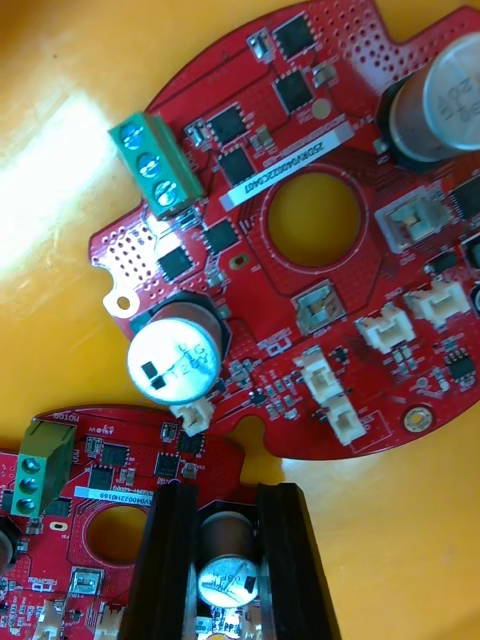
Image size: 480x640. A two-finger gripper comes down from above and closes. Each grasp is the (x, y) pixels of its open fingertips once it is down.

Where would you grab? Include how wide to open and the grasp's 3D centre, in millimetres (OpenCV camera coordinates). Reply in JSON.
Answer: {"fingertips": [[290, 297], [360, 474]], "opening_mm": 44, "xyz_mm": [21, 17, 84]}

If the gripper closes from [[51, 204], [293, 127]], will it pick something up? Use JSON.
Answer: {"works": true}

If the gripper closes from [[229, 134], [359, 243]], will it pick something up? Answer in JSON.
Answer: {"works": false, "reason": "misses"}

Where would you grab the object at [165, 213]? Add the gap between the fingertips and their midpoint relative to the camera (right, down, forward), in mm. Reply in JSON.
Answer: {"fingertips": [[97, 210], [244, 128]], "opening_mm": 32, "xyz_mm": [-12, -26, 73]}

